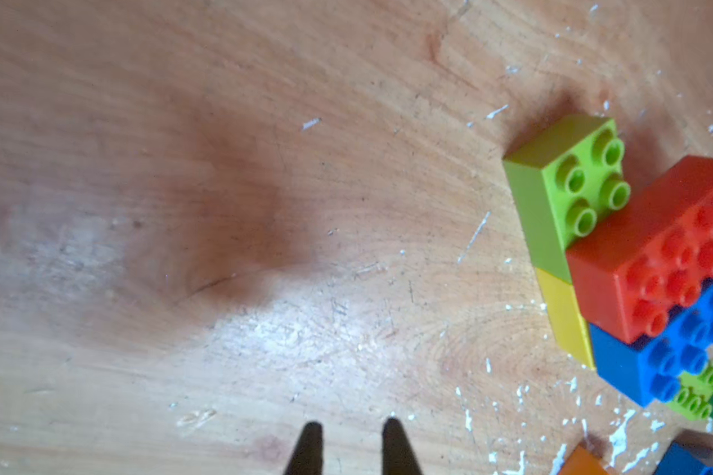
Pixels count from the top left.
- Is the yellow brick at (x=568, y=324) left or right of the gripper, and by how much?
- Maybe 0.093 metres right.
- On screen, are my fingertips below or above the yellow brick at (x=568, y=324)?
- In the 2D image, the fingertips are below the yellow brick at (x=568, y=324).
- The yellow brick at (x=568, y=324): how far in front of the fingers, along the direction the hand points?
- 0.064 metres ahead.
